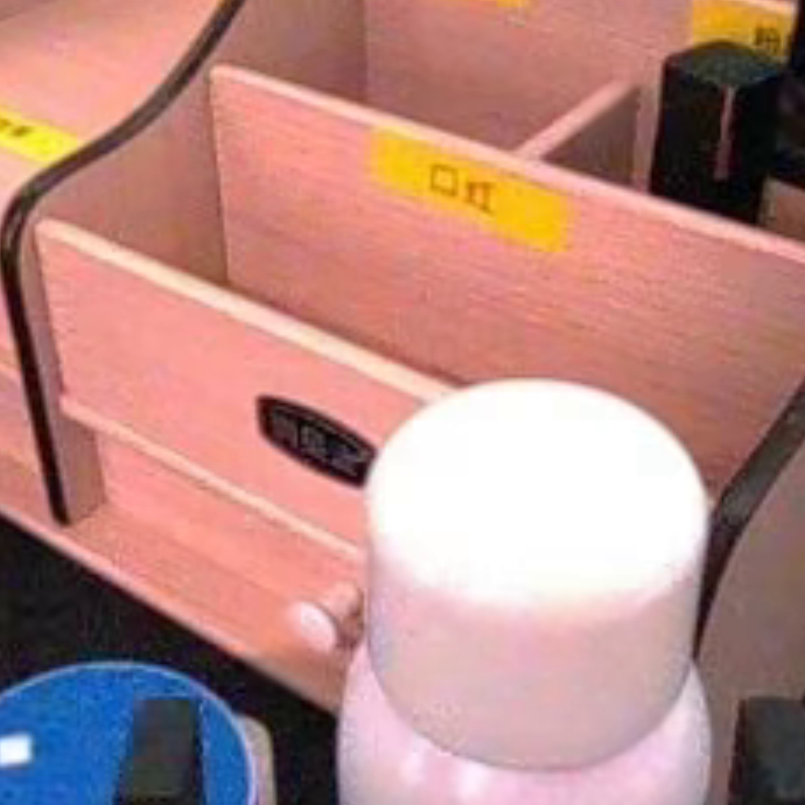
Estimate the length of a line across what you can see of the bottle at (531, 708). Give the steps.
Real size ≈ 4.0 cm
Edges: (344, 708), (705, 708)
Size in the image = 705 − 344 = 361 px
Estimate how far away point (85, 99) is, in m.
0.36
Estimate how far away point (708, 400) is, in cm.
27.6
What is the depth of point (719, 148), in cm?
27.7
